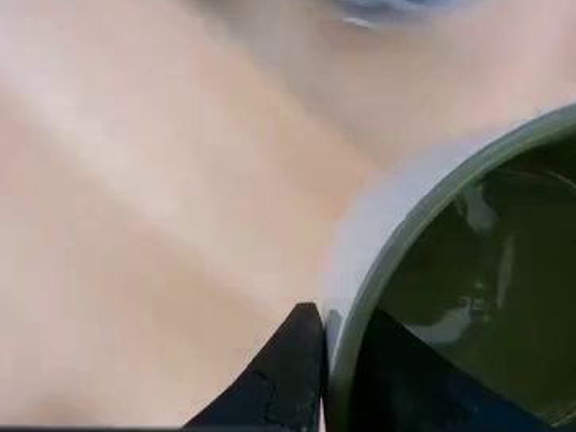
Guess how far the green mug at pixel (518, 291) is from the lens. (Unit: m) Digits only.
0.142
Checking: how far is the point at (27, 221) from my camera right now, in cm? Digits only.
26.6
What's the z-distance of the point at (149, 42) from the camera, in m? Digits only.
0.254
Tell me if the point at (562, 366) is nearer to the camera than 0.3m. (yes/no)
Yes
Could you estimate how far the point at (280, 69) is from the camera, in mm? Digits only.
298
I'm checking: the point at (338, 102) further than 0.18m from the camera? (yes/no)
Yes
